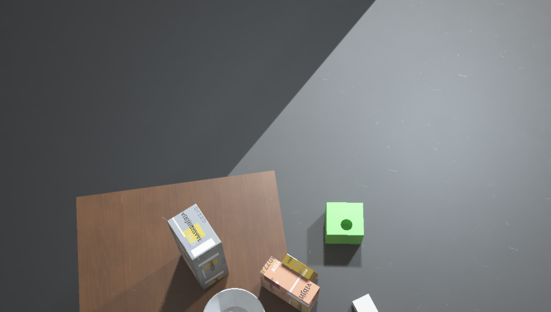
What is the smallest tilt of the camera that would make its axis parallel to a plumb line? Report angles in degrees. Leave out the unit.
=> 25
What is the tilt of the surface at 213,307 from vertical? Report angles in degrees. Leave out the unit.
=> 34
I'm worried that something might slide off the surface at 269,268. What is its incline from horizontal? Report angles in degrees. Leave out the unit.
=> 0
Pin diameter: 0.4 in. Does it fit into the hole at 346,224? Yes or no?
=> Yes.
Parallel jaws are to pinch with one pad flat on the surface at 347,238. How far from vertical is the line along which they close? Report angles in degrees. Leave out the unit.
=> 89
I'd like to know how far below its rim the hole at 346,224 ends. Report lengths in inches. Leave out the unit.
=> 0.9
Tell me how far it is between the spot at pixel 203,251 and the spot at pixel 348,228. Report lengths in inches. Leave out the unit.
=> 11.1
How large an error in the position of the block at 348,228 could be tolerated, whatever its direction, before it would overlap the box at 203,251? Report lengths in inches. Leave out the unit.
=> 6.7
